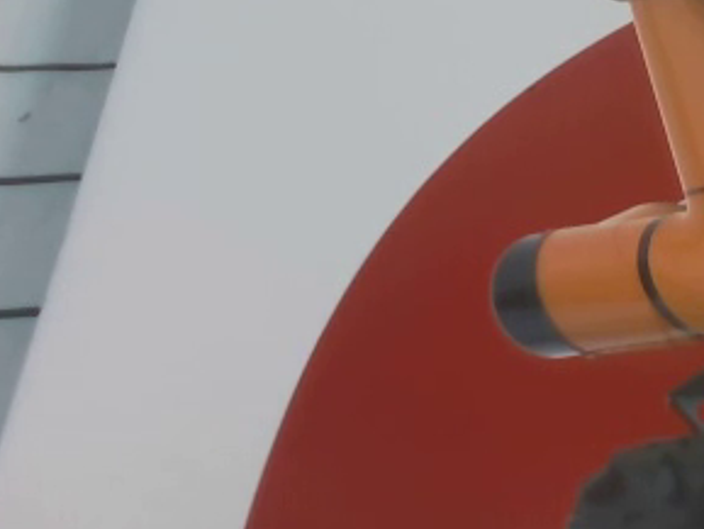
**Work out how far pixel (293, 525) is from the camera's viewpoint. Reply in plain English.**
Judging by eye, pixel (293, 525) is 225 millimetres from the camera.

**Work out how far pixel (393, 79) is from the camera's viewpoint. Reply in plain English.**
Judging by eye, pixel (393, 79) is 280 millimetres from the camera.

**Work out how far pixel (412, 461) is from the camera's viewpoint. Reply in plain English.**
Judging by eye, pixel (412, 461) is 227 millimetres from the camera.

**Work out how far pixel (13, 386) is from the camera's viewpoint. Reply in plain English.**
Judging by eye, pixel (13, 386) is 293 millimetres from the camera.

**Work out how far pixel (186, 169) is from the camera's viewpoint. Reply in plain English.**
Judging by eye, pixel (186, 169) is 274 millimetres from the camera.

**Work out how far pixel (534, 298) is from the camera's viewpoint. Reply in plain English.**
Judging by eye, pixel (534, 298) is 236 millimetres from the camera.

